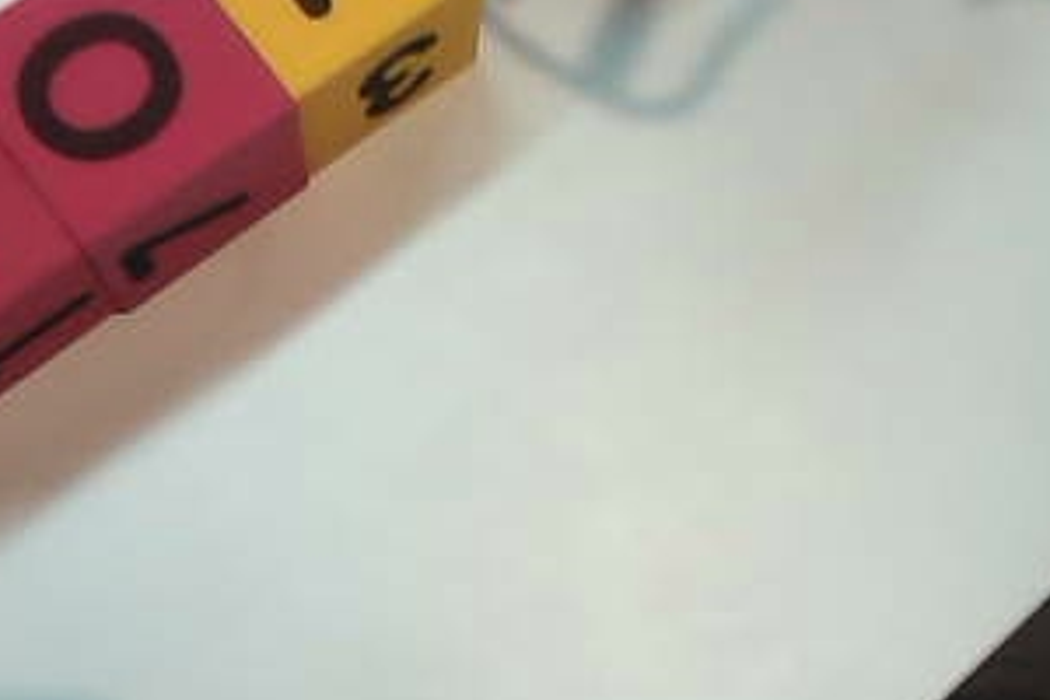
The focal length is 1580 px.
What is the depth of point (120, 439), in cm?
34.8
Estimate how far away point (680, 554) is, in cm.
35.5
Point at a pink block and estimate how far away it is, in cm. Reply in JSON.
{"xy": [120, 85], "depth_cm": 29.5}
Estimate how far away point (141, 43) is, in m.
0.297
